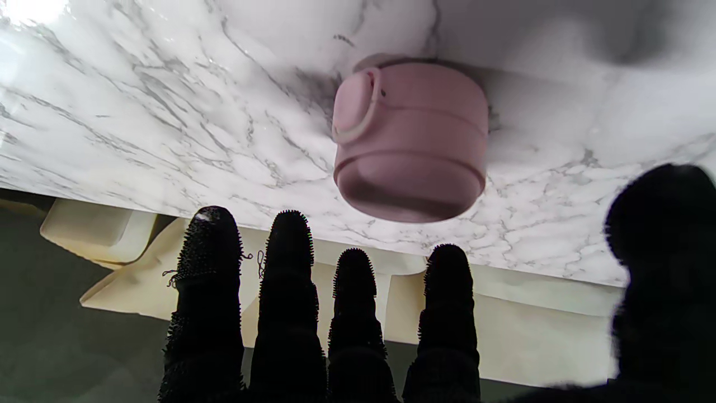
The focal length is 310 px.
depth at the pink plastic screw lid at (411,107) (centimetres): 10.8
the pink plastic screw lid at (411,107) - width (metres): 0.058
